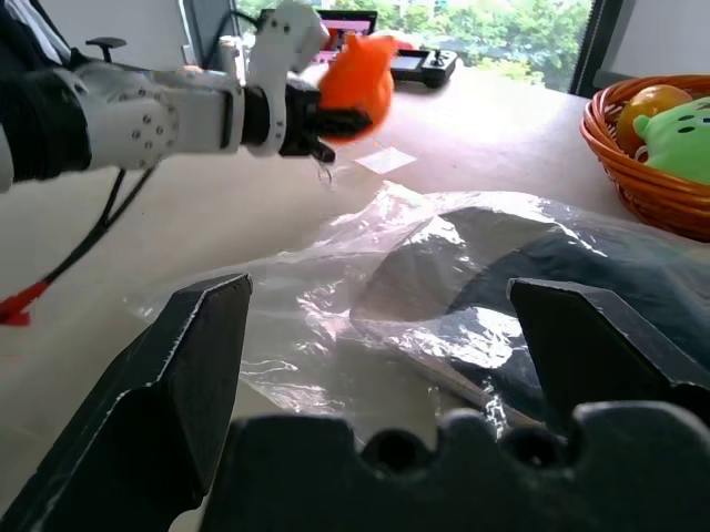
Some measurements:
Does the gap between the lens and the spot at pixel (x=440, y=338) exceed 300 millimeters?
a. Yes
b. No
b
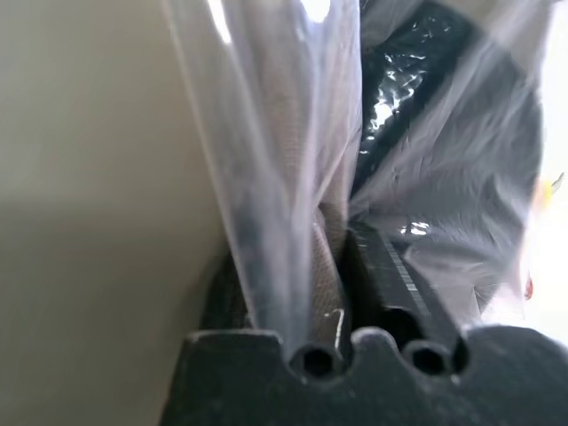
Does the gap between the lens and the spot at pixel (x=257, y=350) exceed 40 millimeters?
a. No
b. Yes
b
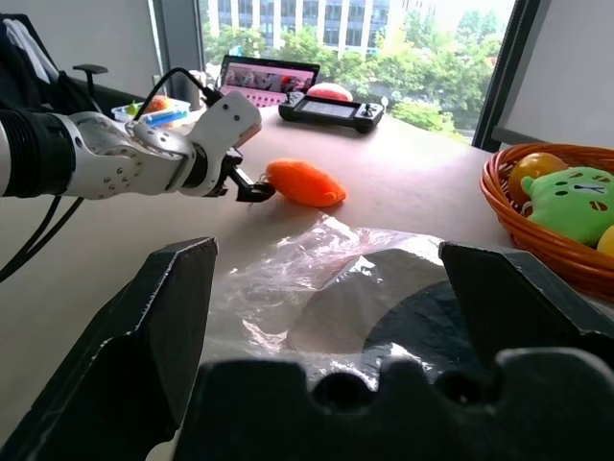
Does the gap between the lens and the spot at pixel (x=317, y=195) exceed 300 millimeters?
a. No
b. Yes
b
